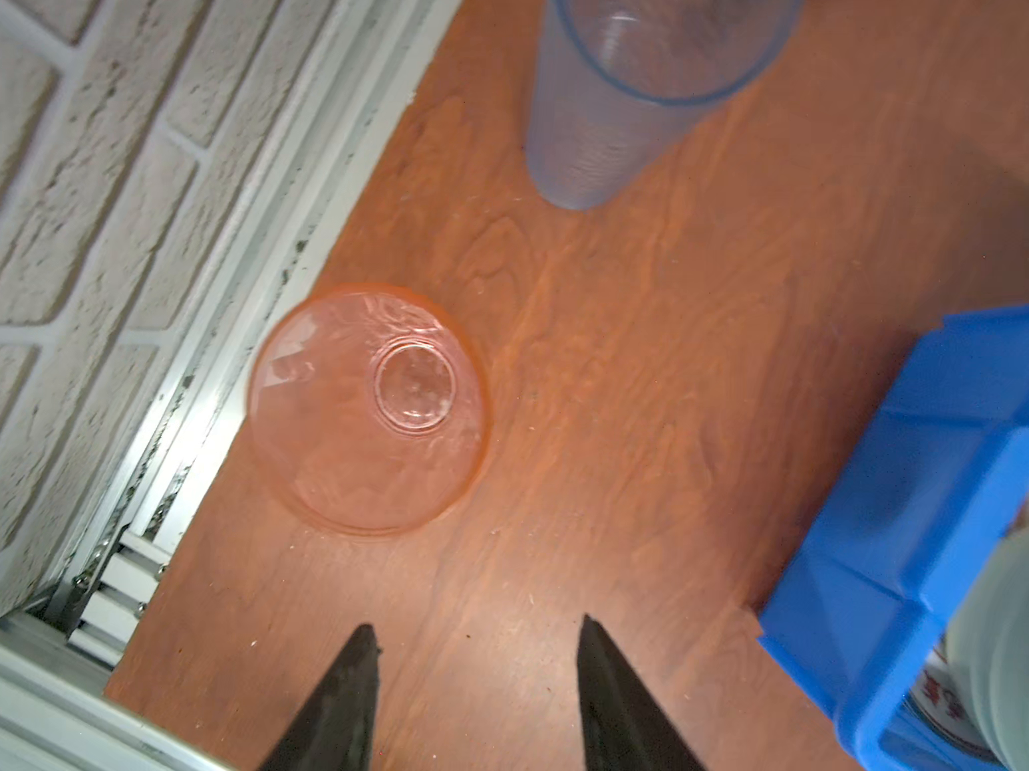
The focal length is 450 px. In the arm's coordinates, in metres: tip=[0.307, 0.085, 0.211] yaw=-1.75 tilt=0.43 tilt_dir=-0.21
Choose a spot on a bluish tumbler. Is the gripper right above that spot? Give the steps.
Bluish tumbler: at (613, 111)
Where the gripper would land: (470, 458)
Gap right in the picture ≈ 0.051 m
Gap up in the picture ≈ 0.141 m
Picture right, in the arm's axes = (cos(yaw), sin(yaw)) = (cos(-1.75), sin(-1.75)) = (-0.178, -0.984)
Picture up, in the arm's axes = (-sin(yaw), cos(yaw)) = (0.984, -0.178)
Move = gap right × picture right + gap up × picture up = 0.051 × (-0.178, -0.984) + 0.141 × (0.984, -0.178) = (0.130, -0.075) m
Goal = tip + move = (0.307, 0.085) + (0.130, -0.075) = (0.437, 0.010) m
Distance to move = √(0.130² + (-0.075)²) = 0.150 m
Lined up (within 0.02 m)? 0.150 ≥ 0.02, so no
